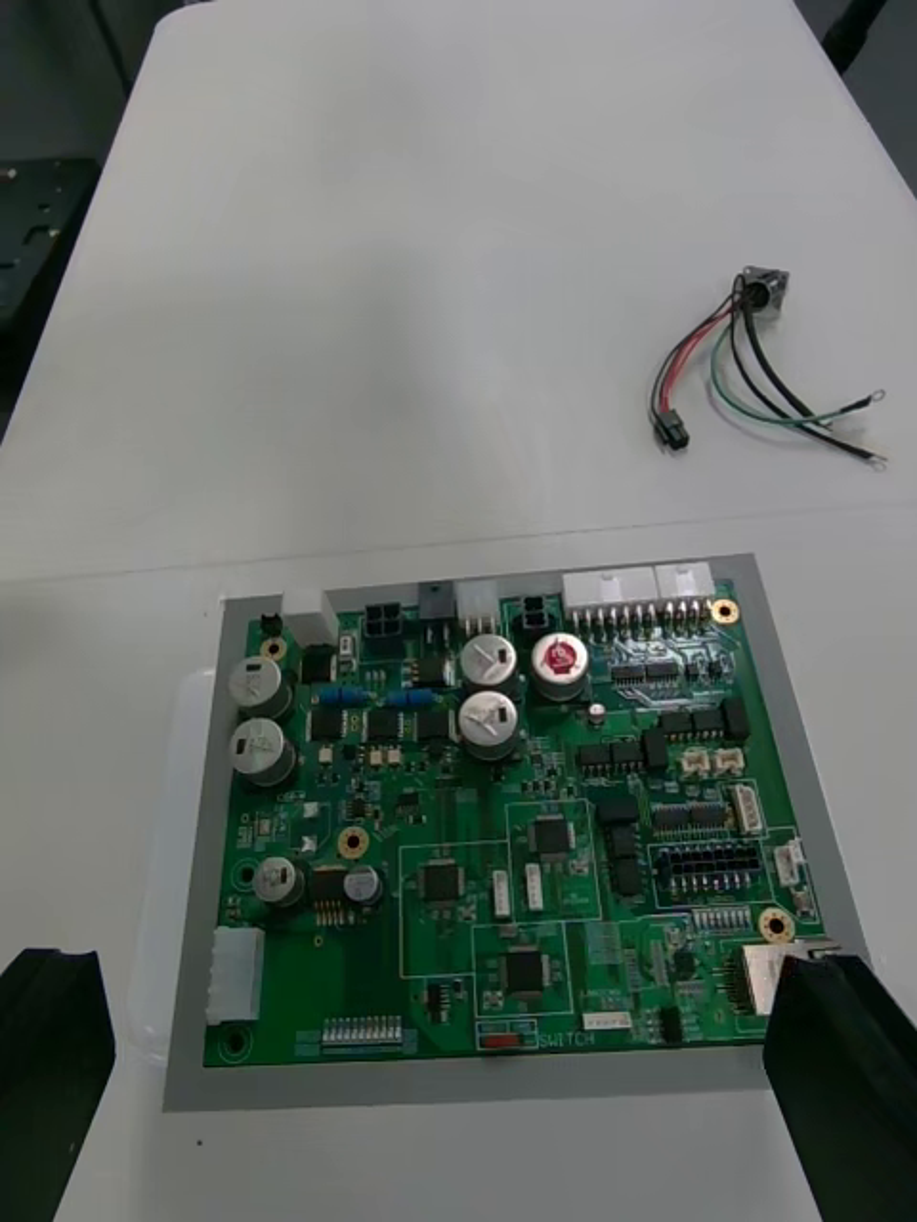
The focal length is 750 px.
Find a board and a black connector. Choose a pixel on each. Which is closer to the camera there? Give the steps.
Board: pixel (591, 881), depth ≈ 21.9 cm
Black connector: pixel (669, 430), depth ≈ 47.4 cm
Comparison: 21.9 < 47.4
Closer to the camera: board
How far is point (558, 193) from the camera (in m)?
0.643
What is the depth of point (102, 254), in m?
0.672
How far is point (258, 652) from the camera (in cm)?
26.7
